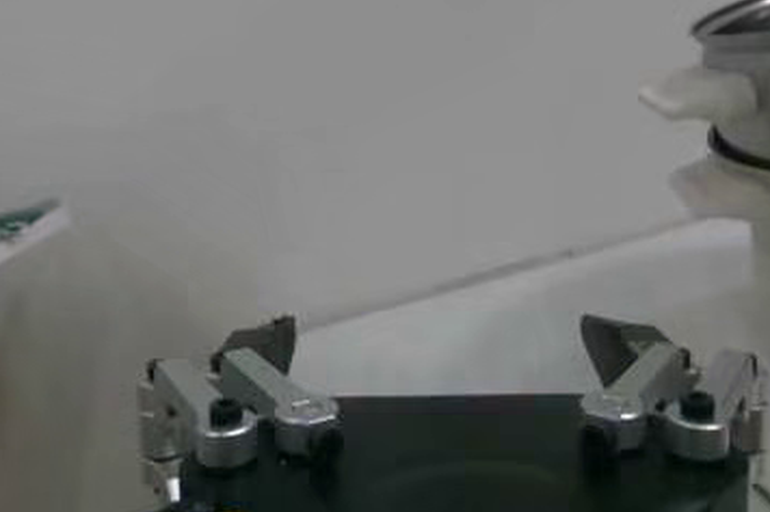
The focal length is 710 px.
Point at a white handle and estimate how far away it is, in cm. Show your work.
Pixel: (701, 93)
Edges: (641, 95), (755, 95)
Size in pixels = 755 - 641 = 114 px
Actual size ≈ 6.4 cm
Depth = focal length · actual size / size in pixels = 710 · 6.4 / 114 = 39.9 cm
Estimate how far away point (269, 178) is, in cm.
73.3
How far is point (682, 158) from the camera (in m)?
0.711
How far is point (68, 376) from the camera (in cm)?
79.1
